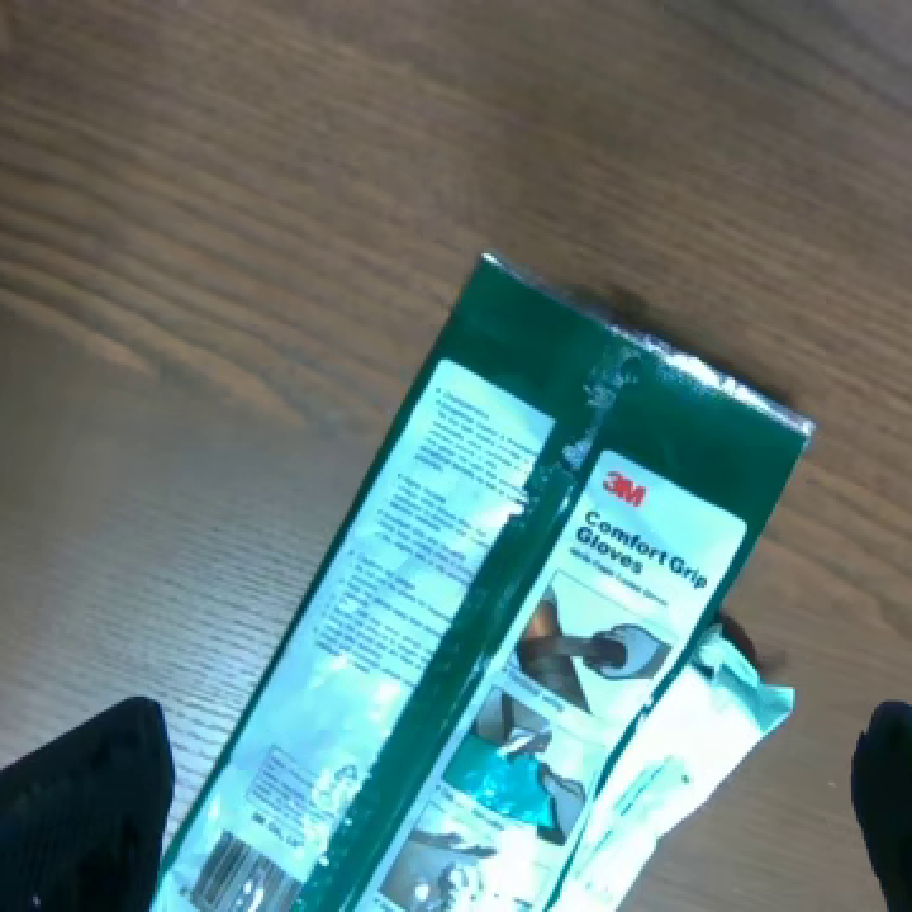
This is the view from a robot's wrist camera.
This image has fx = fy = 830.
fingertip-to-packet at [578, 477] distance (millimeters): 207
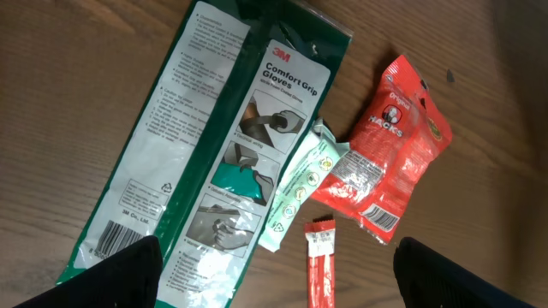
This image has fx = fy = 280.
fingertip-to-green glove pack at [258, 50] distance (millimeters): 184
